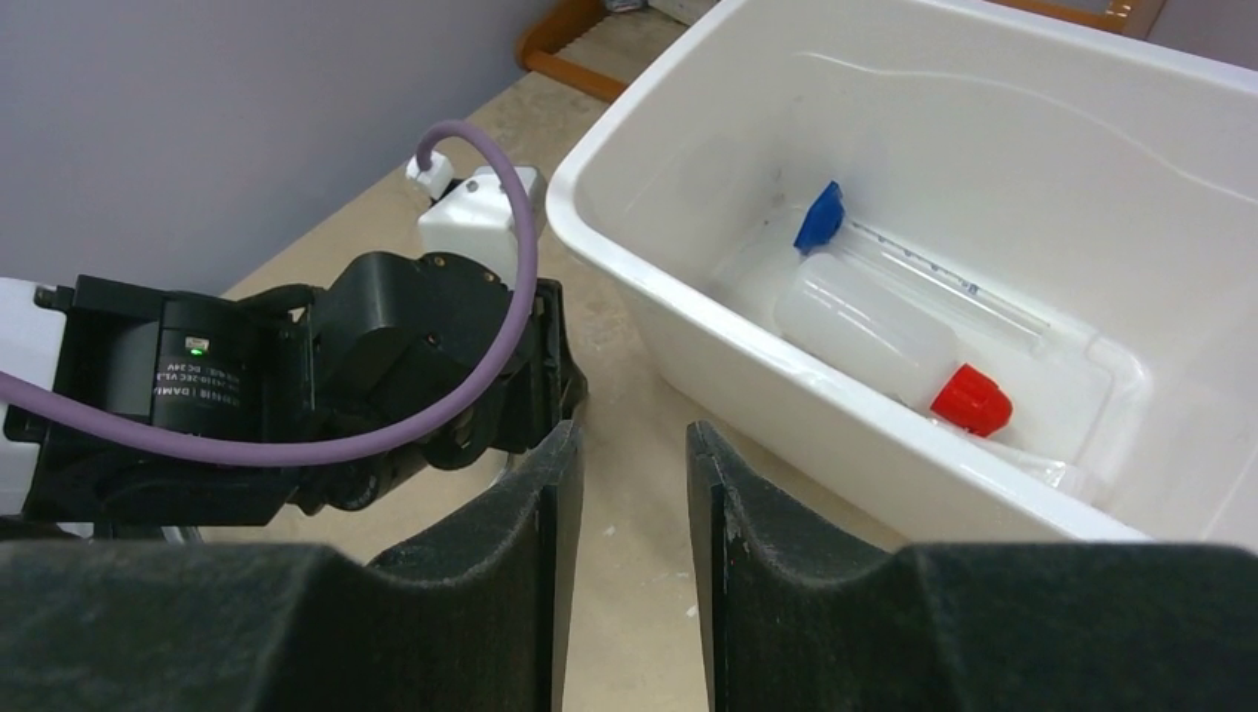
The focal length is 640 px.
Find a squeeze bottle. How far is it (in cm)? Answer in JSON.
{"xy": [840, 315], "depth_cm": 40.2}
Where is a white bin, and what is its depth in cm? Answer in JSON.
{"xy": [1033, 144], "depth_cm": 34.7}
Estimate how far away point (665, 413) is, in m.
0.444
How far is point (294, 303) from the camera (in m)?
0.256
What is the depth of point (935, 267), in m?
0.445
